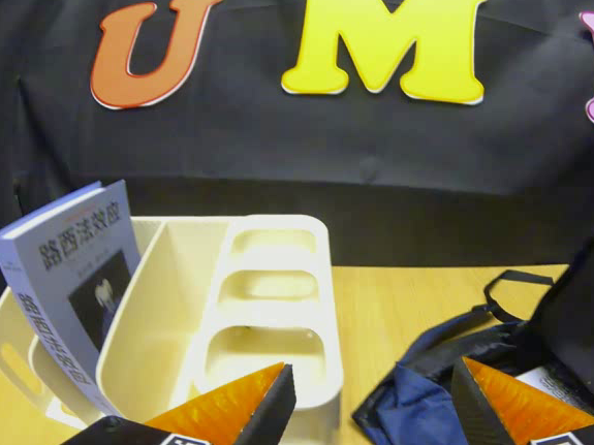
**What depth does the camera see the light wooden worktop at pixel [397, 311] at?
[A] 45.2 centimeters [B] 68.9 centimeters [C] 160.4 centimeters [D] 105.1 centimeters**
[A]

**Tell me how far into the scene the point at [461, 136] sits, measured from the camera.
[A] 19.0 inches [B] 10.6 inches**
[A]

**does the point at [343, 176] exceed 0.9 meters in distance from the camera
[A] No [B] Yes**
[A]

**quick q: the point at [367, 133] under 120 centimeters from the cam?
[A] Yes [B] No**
[A]

